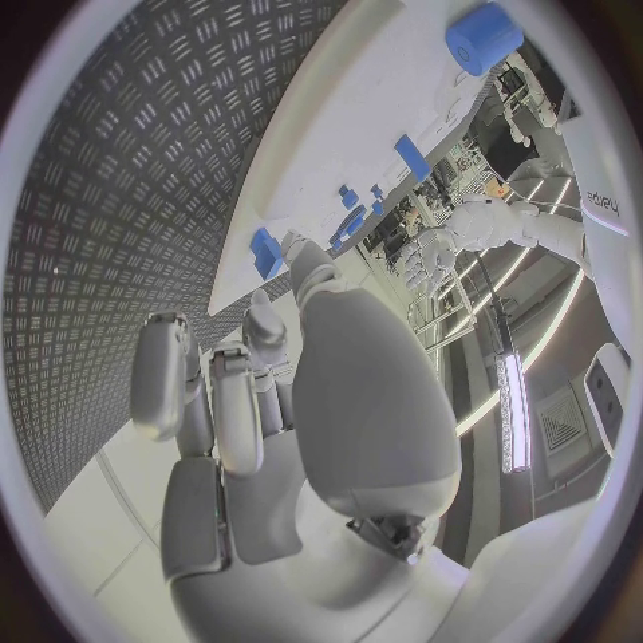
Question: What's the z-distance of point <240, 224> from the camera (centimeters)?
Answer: 9.9

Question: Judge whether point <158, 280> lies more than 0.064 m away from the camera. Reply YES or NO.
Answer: YES

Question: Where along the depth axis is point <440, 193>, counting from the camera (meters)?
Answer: 0.667

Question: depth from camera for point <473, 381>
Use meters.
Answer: 1.960

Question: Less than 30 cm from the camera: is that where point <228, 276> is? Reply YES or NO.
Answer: YES

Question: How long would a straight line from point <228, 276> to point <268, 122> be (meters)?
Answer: 0.102

